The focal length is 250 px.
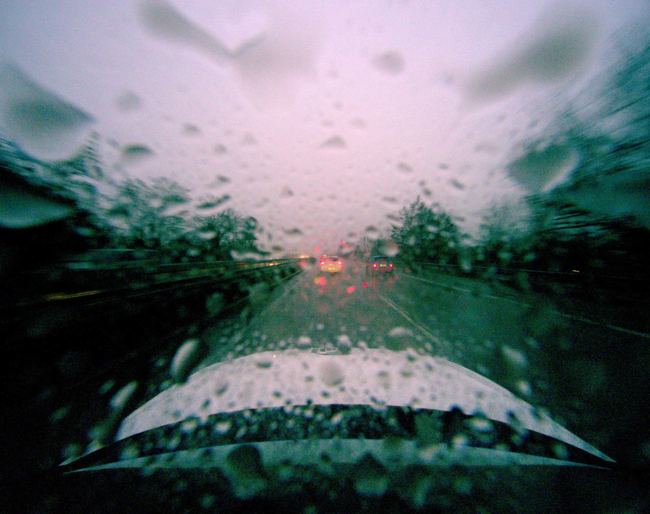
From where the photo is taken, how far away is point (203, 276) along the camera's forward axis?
8.69 metres

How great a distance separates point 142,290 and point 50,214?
77.2 ft

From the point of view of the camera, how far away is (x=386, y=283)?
1732 cm

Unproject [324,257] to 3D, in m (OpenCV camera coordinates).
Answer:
(-0.03, 0.00, 18.40)

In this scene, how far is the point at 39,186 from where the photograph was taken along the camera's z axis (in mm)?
17785

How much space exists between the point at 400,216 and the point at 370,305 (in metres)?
38.4

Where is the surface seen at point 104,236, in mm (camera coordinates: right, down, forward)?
(-22419, -2082, 25331)

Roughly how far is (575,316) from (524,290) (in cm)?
527

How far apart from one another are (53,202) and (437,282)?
26.4 metres

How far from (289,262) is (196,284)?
1786cm

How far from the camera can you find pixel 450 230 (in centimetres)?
3761

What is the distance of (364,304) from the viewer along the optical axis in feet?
24.3

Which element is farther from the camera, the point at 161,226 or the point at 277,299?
the point at 161,226

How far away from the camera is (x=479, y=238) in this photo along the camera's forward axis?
79.5 ft

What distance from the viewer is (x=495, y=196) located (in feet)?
79.2

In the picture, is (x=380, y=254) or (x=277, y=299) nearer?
(x=277, y=299)

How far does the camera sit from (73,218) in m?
20.2

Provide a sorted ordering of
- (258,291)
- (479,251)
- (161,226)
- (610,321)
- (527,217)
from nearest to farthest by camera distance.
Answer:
(610,321), (258,291), (527,217), (479,251), (161,226)

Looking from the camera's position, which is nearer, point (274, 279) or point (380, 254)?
point (274, 279)

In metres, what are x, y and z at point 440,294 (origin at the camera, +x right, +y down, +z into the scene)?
(4.32, 1.39, 9.19)

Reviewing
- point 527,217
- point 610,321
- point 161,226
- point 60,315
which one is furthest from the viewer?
point 161,226

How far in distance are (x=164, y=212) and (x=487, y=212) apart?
115 feet

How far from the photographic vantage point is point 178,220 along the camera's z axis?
94.2ft
